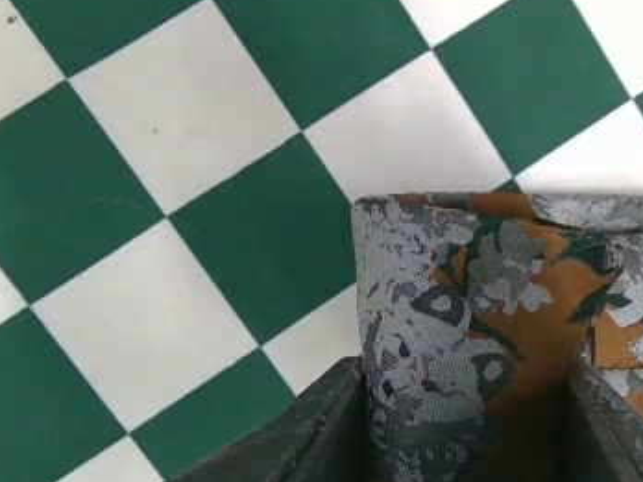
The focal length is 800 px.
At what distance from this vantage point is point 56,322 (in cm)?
19.7

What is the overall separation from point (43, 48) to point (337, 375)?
110 mm

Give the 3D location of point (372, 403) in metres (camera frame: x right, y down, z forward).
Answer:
(0.008, 0.026, 0.127)

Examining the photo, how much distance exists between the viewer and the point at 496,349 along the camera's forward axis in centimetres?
11.9

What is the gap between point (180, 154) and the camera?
0.641 ft

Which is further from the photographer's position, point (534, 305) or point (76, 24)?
point (76, 24)

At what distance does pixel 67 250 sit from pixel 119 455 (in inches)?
1.95

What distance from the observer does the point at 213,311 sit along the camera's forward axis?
7.73 inches

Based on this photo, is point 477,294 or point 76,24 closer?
point 477,294

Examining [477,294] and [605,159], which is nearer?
[477,294]

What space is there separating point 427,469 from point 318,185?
90 millimetres

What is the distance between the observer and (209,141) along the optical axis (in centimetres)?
19.5

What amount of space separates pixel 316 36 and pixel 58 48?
0.189 feet

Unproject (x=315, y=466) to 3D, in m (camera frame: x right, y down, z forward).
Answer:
(0.000, 0.027, 0.095)

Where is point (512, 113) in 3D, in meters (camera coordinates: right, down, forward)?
(0.048, -0.032, 0.194)

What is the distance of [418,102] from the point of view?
0.637 ft

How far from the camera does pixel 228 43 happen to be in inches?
7.65

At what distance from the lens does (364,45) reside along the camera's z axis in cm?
19.4

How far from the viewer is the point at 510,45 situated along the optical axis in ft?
0.635
